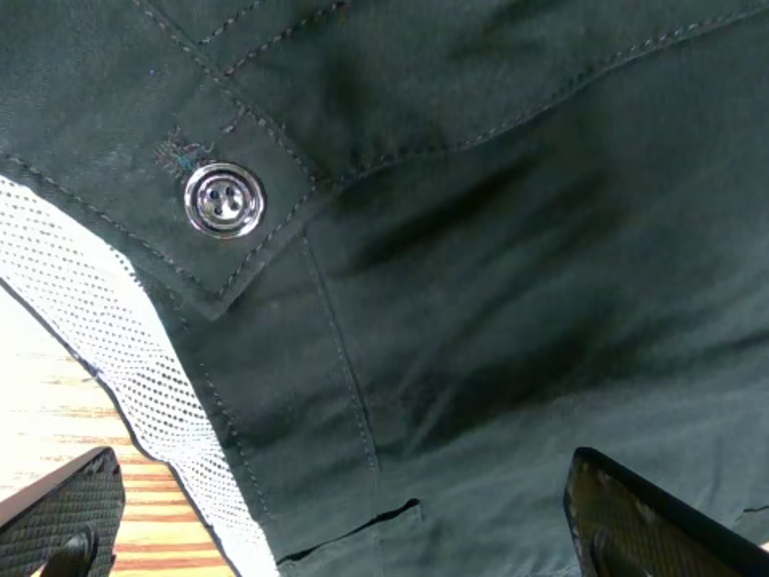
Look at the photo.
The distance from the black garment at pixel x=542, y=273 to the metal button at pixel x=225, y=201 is 9cm.
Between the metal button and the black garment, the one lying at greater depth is the black garment.
